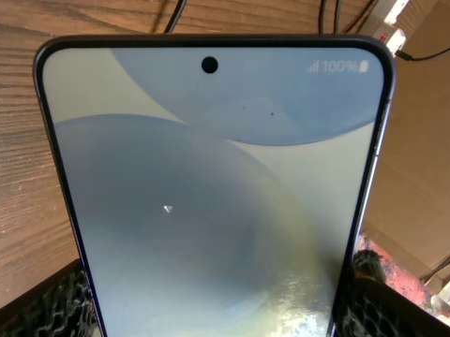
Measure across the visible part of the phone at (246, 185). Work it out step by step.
Real size ≈ 7.6 cm
Opposite edges: (61, 185), (369, 185)
Apparent size = 369 - 61 = 308 px
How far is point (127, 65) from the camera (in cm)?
6.4
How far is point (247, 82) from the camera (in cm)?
6.4
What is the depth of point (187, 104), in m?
0.067
